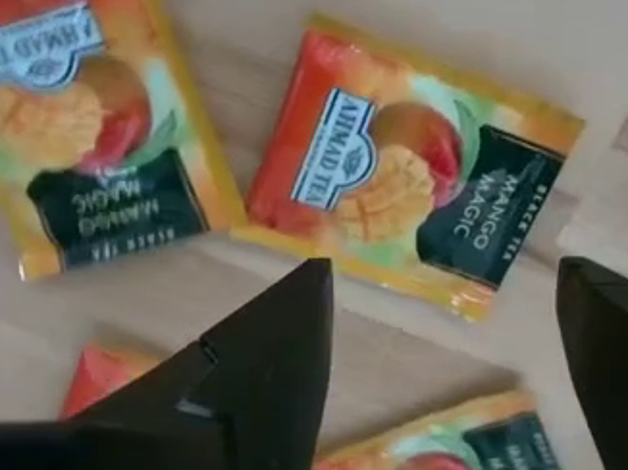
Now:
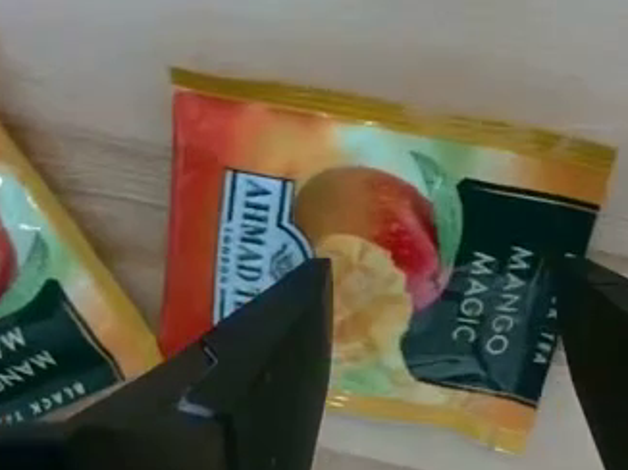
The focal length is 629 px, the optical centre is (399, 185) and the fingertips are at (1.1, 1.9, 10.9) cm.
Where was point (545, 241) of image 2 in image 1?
[527, 174]
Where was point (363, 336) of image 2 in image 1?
[392, 222]
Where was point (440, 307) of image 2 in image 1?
[450, 209]
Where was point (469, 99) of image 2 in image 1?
[495, 71]
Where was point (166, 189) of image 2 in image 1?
[279, 95]
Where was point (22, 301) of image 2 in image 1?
[146, 159]
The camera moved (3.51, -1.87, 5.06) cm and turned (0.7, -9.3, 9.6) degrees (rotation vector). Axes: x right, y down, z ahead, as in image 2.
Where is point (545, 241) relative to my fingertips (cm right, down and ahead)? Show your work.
Match in image 1: (527, 174)
Lens distortion: small
Without the rotation = (527, 174) rotated by (-0.7, 9.3, -9.6) degrees = (634, 150)
Parallax in y = 150 − 241 = -91 px
Pixels from centre = 150 − 185 = -35 px
Depth = (focal length × move down − pixels from centre × move ahead) / parallax = (629 × (-1.87) − (-35) × 5.06) / (-91) = (-1176.23 − (-177.1)) / (-91) = -999.13 / (-91) = 11.0 cm
Right of the camera = (x − centre x) × depth / focal length = (545 − 399) × 11.0 / 629 = 2.6 cm
Down from the camera = (y − centre y) × depth / focal length = (241 − 185) × 11.0 / 629 = 1.0 cm
Offset = (right, down, depth) − fingertips = (2.6, 1.0, 11.0) − (1.1, 1.9, 10.9) = (1.5, -0.9, 0.1) cm
Between the fingers? yes
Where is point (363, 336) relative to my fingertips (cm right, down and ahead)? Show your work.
Match in image 1: (392, 222)
Lens distortion: small
Without the rotation = (392, 222) rotated by (-0.7, 9.3, -9.6) degrees = (501, 222)
Parallax in x = 501 − 363 = 138 px
Pixels from centre = 501 − 399 = 102 px
Depth = (focal length × move right − pixels from centre × move ahead) / parallax = (629 × 3.51 − 102 × 5.06) / 138 = (2207.79 − 516.12) / 138 = 1691.67 / 138 = 12.3 cm
Right of the camera = (x − centre x) × depth / focal length = (363 − 399) × 12.3 / 629 = -0.7 cm
Down from the camera = (y − centre y) × depth / focal length = (336 − 185) × 12.3 / 629 = 3.0 cm
Offset = (right, down, depth) − fingertips = (-0.7, 3.0, 12.3) − (1.1, 1.9, 10.9) = (-1.8, 1.1, 1.4) cm
Between the fingers? maybe
